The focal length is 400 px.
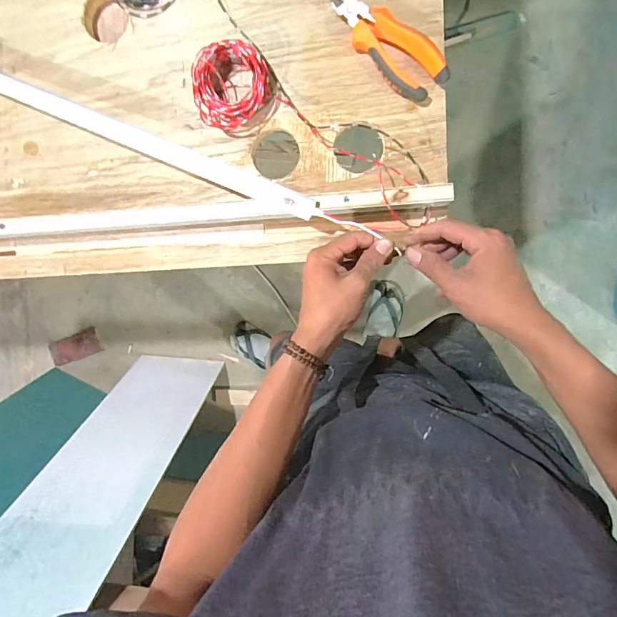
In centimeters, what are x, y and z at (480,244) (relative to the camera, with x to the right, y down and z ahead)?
(15.1, -5.6, 34.9)

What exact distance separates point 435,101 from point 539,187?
3.303 feet

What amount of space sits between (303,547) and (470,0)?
1.543m

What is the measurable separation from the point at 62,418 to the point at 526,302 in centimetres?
155.5

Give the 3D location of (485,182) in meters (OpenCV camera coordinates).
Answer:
(0.560, -0.398, 1.254)

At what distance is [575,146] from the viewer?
1242mm

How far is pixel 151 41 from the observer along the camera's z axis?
472 millimetres

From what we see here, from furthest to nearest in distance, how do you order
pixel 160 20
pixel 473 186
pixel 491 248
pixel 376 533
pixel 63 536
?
pixel 473 186, pixel 63 536, pixel 160 20, pixel 491 248, pixel 376 533

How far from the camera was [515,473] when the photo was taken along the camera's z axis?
0.984 ft

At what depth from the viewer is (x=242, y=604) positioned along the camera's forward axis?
24.6 cm

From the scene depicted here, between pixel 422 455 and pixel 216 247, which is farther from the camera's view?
pixel 216 247

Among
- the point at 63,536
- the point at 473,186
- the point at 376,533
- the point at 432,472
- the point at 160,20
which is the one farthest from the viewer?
the point at 473,186

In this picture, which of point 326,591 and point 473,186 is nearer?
point 326,591

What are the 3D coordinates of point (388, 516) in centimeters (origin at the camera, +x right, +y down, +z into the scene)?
(5.5, 14.3, 27.4)

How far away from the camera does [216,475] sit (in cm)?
34.5

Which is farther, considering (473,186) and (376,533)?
(473,186)

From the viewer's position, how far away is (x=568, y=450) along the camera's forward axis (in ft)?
1.253

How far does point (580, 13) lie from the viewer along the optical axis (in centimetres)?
118.7

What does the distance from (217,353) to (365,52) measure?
121.6cm

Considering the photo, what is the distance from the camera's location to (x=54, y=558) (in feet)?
2.811

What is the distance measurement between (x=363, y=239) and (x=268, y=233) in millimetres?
142

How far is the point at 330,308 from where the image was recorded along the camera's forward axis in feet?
1.197

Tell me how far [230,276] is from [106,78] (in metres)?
0.954
